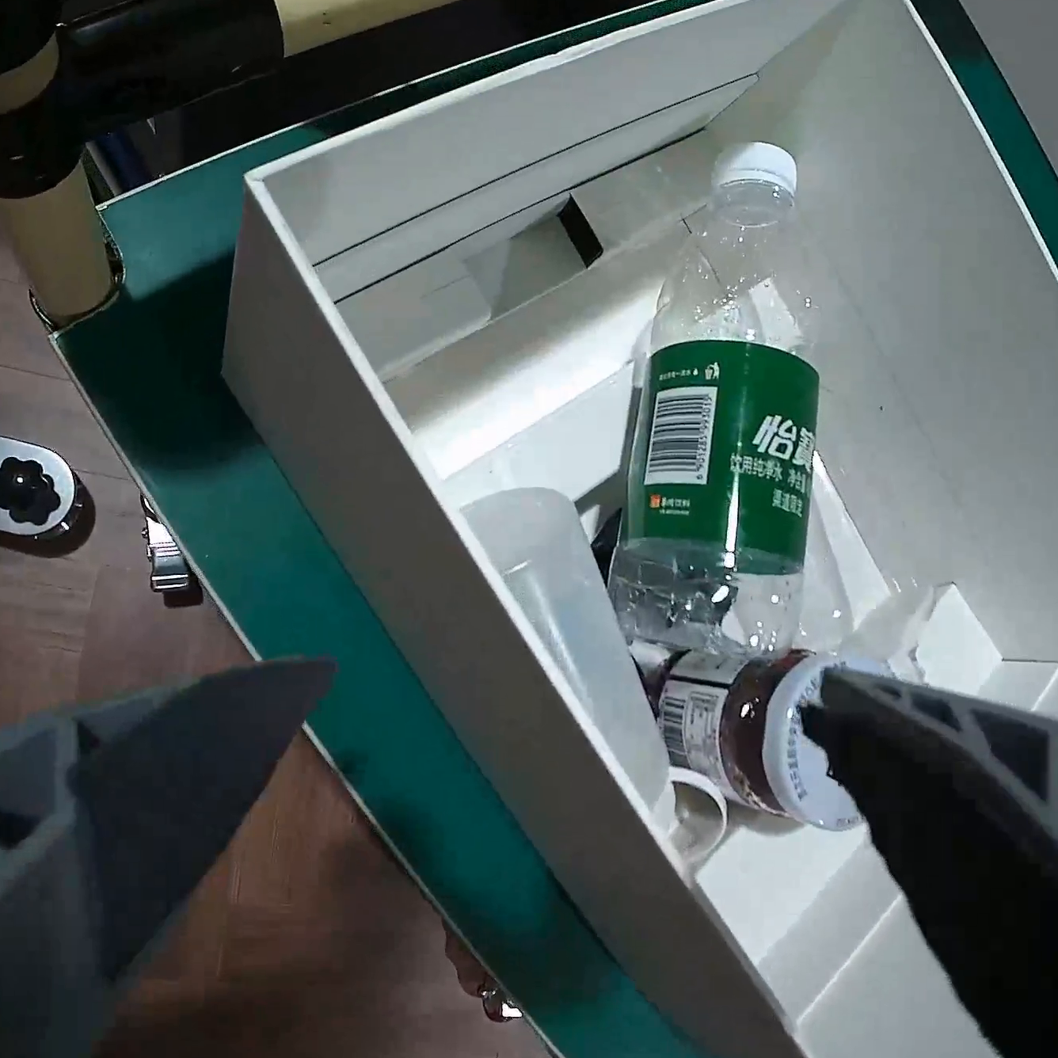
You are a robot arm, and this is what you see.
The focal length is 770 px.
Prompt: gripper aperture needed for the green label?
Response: The green label is approximately 5.6 cm in width.

